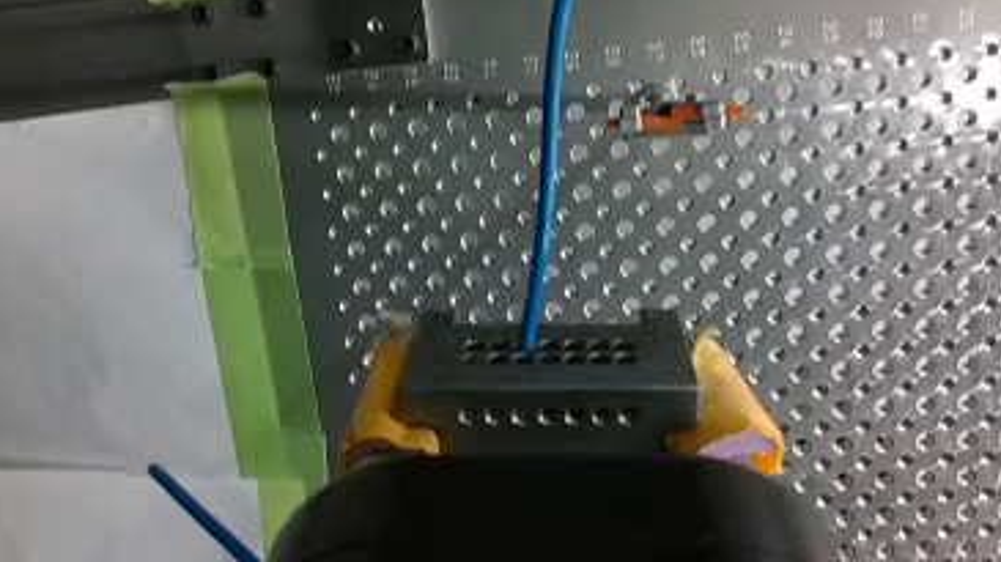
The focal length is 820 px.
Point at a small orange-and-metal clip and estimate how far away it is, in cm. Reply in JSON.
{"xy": [670, 116], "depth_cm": 24.6}
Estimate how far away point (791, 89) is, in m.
0.39
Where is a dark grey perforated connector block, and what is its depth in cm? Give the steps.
Location: (555, 363)
Opposite edges: (401, 382), (695, 382)
Size in the image = 695 − 401 = 294 px
Real size ≈ 4.1 cm
Depth = focal length × real size / size in the image = 820 × 4.1 / 294 = 11.4 cm
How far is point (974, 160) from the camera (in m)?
0.39
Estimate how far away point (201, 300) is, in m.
0.44
